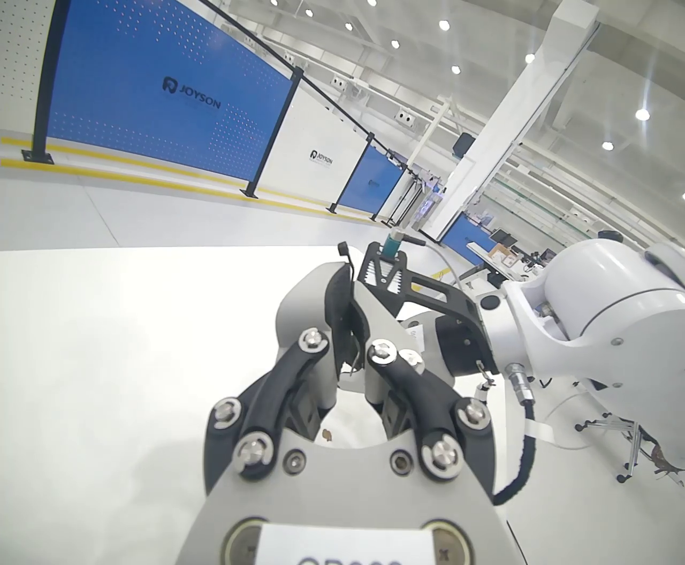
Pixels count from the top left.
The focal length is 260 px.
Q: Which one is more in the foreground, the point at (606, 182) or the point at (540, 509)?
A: The point at (540, 509) is nearer.
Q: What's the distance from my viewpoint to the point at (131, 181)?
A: I'd estimate 1.66 m.
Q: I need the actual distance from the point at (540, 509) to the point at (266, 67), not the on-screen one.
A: 3.27 m or so.
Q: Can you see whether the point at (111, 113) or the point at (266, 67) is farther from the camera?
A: It's the point at (266, 67).
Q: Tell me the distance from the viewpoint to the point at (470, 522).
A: That's 0.05 m.
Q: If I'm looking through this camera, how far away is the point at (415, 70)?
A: It's roughly 5.10 m from the lens.
